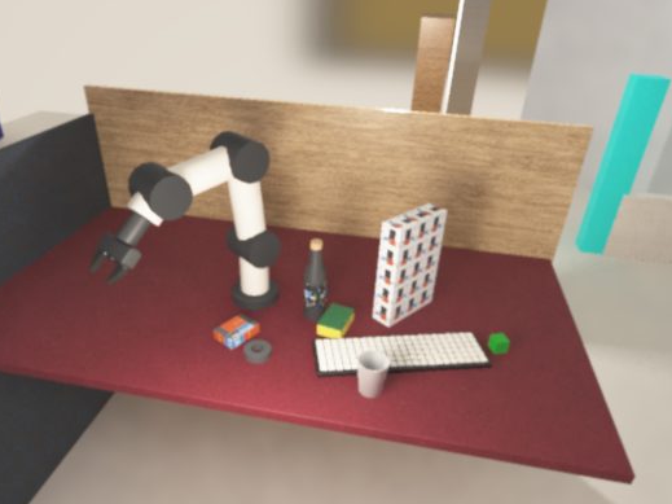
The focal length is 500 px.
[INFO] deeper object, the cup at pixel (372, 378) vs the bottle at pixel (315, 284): The bottle
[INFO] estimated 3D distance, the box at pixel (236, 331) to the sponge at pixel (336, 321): 0.26m
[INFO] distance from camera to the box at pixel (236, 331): 1.28m
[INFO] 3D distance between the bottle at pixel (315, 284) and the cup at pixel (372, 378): 0.32m
